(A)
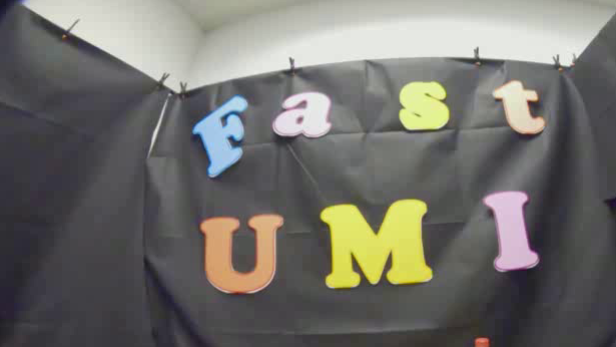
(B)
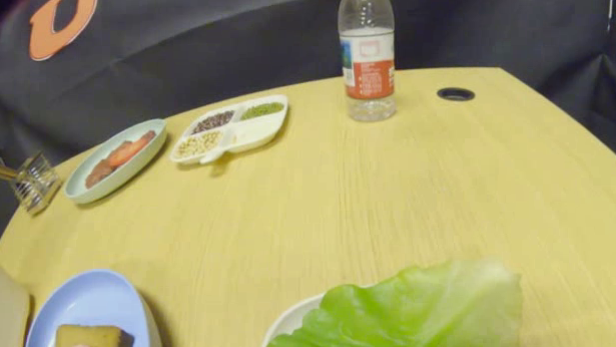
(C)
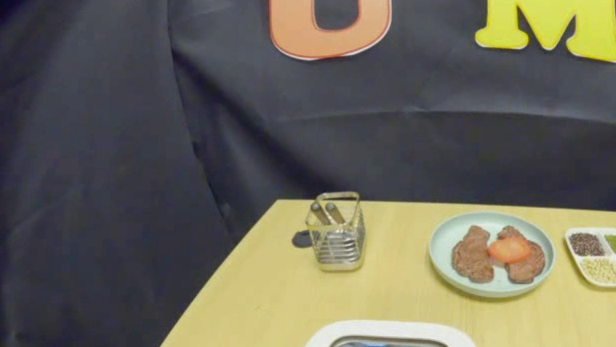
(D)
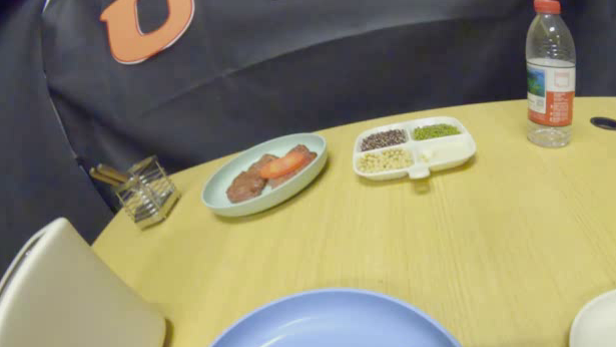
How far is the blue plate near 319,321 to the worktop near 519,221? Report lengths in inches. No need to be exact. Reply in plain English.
Roughly 8 inches in a straight line.
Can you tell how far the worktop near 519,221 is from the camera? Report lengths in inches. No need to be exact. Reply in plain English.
The worktop near 519,221 sits about 10 inches away.
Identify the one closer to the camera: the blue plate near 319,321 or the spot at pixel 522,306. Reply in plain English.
Looks like the spot at pixel 522,306.
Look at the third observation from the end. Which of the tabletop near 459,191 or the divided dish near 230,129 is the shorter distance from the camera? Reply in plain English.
The tabletop is the nearer one.
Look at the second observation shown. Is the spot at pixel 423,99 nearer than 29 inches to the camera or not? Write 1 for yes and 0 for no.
1
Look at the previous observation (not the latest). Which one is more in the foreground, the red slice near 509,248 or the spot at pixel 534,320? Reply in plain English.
Should be the spot at pixel 534,320.
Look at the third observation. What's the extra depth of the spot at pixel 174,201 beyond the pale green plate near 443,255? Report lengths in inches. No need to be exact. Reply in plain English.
Depth difference is 12 inches.
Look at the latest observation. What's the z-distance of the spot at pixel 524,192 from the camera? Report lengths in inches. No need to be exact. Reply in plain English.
It's roughly 11 inches from the lens.
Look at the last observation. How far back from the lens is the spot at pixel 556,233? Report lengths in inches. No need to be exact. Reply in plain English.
Roughly 9 inches from the viewpoint.
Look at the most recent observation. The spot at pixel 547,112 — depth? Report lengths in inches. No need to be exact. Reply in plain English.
Depth: 13 inches.
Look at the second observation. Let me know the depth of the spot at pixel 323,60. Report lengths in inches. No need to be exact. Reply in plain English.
28 inches.
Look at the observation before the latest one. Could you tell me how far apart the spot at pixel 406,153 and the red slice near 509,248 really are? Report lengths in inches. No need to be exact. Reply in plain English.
15 inches or so.
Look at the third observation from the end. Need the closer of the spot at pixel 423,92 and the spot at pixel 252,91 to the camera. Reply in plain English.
That's the spot at pixel 423,92.
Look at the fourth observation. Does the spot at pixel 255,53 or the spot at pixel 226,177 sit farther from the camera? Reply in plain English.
The more distant is the spot at pixel 255,53.
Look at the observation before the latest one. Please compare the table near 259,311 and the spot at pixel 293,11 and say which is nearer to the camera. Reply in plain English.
The table near 259,311 is closer to the camera.
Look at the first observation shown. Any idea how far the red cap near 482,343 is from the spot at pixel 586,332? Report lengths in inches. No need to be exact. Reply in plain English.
About 23 inches.
